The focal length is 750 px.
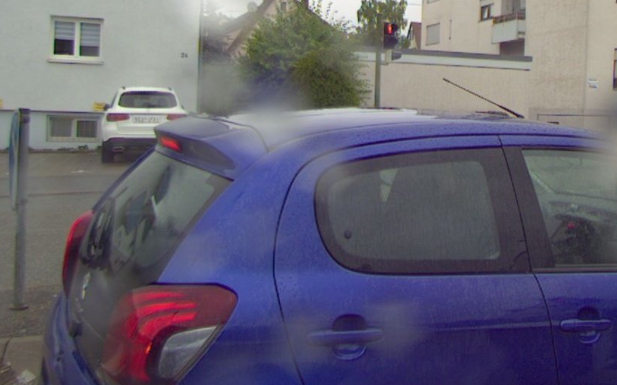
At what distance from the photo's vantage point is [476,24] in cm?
3701

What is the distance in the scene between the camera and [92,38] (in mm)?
20734

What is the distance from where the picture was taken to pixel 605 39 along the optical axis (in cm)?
2786

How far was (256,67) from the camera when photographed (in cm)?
1801

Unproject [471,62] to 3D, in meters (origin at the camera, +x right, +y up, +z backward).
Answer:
(4.47, 3.39, -19.78)

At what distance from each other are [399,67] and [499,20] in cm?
1616

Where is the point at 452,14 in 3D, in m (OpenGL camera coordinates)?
(8.02, 9.45, -40.01)

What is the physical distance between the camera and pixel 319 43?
1702 centimetres

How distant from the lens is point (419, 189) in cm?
307

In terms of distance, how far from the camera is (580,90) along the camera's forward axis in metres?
28.0

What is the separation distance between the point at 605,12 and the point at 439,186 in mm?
28110

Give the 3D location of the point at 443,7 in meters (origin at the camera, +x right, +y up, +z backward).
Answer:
(8.67, 11.33, -46.32)

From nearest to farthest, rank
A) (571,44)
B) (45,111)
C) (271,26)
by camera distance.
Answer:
(271,26) → (45,111) → (571,44)

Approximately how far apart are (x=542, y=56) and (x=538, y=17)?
1.70m

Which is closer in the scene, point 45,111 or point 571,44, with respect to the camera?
point 45,111

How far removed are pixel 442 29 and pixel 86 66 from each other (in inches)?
1207

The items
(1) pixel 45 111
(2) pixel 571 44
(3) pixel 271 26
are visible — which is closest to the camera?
(3) pixel 271 26

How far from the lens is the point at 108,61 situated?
2060 cm

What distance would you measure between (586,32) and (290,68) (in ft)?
52.2

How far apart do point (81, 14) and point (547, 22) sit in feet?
62.2

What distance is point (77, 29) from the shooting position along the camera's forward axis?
67.5ft

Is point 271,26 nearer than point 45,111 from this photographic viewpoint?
Yes
